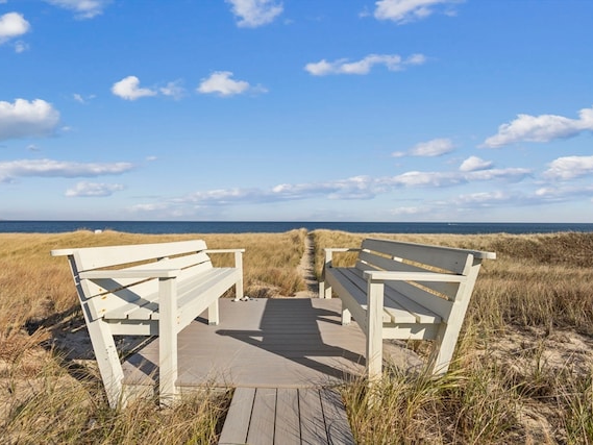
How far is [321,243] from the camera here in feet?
74.7

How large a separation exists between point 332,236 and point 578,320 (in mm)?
23566

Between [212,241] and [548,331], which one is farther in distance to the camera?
[212,241]

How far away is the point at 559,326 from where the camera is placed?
17.6 ft

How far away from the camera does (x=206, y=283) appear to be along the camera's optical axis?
4.47 meters

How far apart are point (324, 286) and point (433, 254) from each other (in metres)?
3.10

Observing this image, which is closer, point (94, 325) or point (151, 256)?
point (94, 325)

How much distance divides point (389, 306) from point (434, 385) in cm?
75

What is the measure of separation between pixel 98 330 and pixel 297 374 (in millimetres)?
1585

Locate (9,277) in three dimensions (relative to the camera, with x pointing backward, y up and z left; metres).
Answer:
(-7.52, -1.06, 5.47)

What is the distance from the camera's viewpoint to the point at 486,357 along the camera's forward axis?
12.6 ft

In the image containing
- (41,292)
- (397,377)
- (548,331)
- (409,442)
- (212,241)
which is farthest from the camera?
(212,241)

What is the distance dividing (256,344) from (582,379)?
2921mm

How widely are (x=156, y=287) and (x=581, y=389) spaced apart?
157 inches

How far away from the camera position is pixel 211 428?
243 cm

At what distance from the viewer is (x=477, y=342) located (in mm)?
4671

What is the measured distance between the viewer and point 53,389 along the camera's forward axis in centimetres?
289

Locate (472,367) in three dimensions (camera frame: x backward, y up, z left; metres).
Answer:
(-3.39, -1.23, -1.49)

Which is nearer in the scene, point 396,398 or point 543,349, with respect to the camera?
point 396,398

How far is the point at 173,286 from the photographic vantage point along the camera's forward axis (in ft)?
9.74

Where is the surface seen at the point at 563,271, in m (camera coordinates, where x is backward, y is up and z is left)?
(-10.30, -1.26, -6.82)

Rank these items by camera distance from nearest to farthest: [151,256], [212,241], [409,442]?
1. [409,442]
2. [151,256]
3. [212,241]

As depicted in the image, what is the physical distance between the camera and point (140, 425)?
2424 mm
